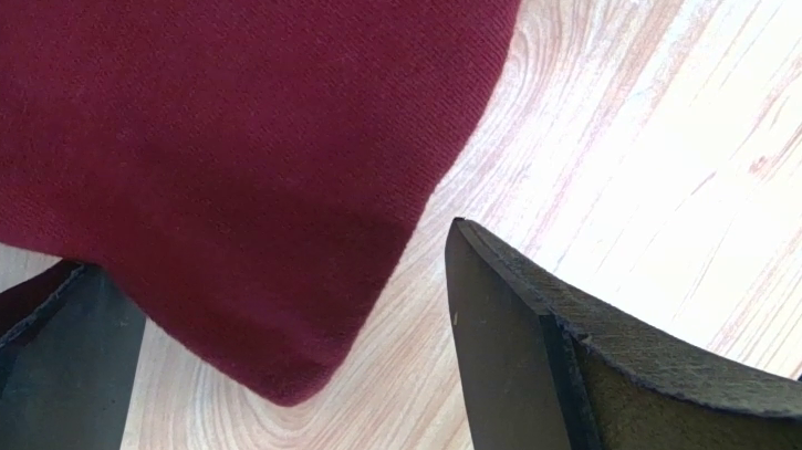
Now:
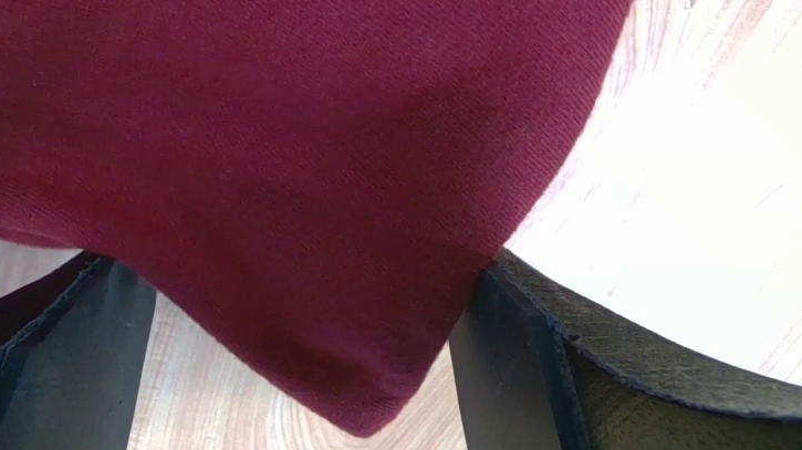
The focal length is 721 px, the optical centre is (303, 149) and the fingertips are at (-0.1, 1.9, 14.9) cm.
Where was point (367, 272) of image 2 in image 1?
[273, 232]
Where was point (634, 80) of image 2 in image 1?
[561, 55]
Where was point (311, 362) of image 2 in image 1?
[230, 327]
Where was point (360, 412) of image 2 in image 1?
[280, 379]
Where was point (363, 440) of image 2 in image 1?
[291, 435]
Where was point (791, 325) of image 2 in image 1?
[729, 324]
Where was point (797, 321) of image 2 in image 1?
[734, 319]
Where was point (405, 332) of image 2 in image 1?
[324, 291]
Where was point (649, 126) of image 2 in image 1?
[578, 105]
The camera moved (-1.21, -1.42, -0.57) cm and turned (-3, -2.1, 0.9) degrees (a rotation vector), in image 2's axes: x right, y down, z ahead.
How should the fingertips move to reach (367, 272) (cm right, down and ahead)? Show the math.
Match in image 1: (273, 232)
Lens distortion: small
Corrected for the turn = (273, 232) rotated by (3, 2.1, -0.9) degrees = (301, 194)
Disparity in y = 194 - 272 = -78 px
Pixels from centre = 194 - 149 = 45 px
Depth = (focal length * move down - pixels from centre * move ahead) / disparity = (721 * (-1.42) - 45 * (-0.57)) / (-78) = (-1023.82 - (-25.65)) / (-78) = -998.17 / (-78) = 12.8 cm
Right of the camera = (x - centre x) * depth / focal length = (367 - 303) * 12.8 / 721 = 1.1 cm
Down from the camera = (y - centre y) * depth / focal length = (272 - 149) * 12.8 / 721 = 2.2 cm
Offset = (right, down, depth) - fingertips = (1.1, 2.2, 12.8) - (-0.1, 1.9, 14.9) = (1.2, 0.3, -2.1) cm
Between the fingers? maybe
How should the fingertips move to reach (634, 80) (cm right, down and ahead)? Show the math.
Match in image 1: (561, 55)
Lens distortion: small
Corrected for the turn = (561, 55) rotated by (3, 2.1, -0.9) degrees = (592, 10)
Disparity in y = 10 - 80 = -70 px
Pixels from centre = 10 - 149 = -139 px
Depth = (focal length * move down - pixels from centre * move ahead) / disparity = (721 * (-1.42) - (-139) * (-0.57)) / (-70) = (-1023.82 - 79.23) / (-70) = -1103.05 / (-70) = 15.8 cm
Right of the camera = (x - centre x) * depth / focal length = (634 - 303) * 15.8 / 721 = 7.3 cm
Down from the camera = (y - centre y) * depth / focal length = (80 - 149) * 15.8 / 721 = -1.5 cm
Offset = (right, down, depth) - fingertips = (7.3, -1.5, 15.8) - (-0.1, 1.9, 14.9) = (7.4, -3.4, 0.9) cm
Between the fingers? no
